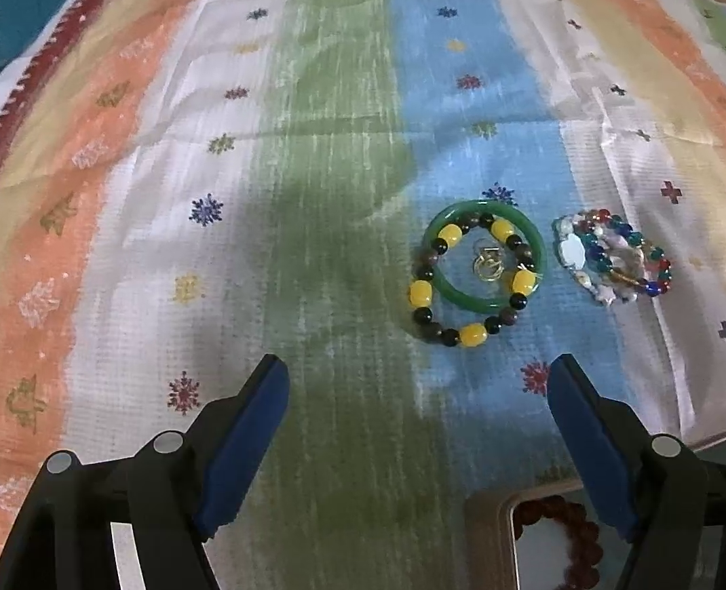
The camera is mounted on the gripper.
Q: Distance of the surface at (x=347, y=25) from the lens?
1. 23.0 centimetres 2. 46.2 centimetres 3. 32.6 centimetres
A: 3
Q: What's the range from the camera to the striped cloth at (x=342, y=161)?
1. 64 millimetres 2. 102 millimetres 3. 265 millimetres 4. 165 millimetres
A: 3
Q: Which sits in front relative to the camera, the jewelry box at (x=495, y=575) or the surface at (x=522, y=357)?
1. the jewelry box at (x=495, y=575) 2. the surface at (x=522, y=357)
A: 1
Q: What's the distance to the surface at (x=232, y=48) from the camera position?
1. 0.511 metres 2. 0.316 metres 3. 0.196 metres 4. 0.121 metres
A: 2
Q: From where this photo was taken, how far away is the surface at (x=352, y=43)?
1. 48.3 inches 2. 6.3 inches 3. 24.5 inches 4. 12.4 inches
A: 4
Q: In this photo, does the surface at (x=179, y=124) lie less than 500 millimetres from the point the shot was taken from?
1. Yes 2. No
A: 1
